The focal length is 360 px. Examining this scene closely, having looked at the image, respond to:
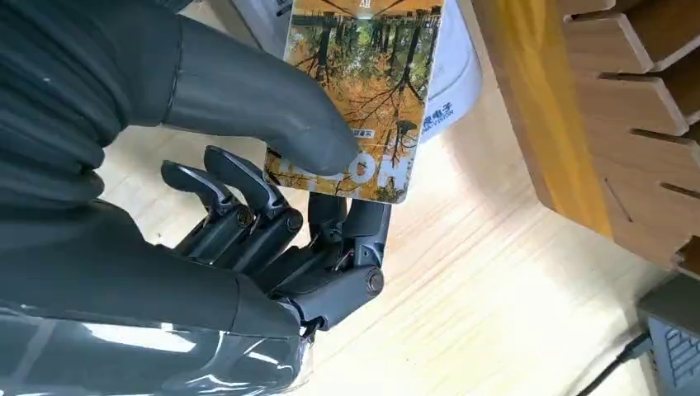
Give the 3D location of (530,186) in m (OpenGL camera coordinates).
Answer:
(0.122, 0.009, -0.241)

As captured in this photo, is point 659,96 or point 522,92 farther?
point 522,92

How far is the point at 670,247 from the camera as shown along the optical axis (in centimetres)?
15.9

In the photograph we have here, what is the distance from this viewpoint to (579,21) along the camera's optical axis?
0.136m

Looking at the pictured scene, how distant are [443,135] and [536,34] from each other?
2.66 inches

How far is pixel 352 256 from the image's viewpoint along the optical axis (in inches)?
5.25

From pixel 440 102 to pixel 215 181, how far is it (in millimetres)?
111

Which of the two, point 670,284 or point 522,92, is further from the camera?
point 670,284

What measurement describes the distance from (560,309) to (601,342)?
0.262ft

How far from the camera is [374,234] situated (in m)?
0.132

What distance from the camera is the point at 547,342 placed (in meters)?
0.306

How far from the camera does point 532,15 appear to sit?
0.514ft

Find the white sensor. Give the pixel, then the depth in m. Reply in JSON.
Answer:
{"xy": [450, 79], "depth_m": 0.170}

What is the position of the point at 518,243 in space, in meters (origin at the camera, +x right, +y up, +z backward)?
(0.121, -0.031, -0.255)

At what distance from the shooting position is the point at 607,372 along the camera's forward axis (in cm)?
31.9

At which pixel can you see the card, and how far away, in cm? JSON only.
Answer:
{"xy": [361, 91], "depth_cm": 12.2}

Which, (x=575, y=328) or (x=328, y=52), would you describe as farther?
(x=575, y=328)

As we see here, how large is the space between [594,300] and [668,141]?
223mm

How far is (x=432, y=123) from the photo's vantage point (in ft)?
0.582
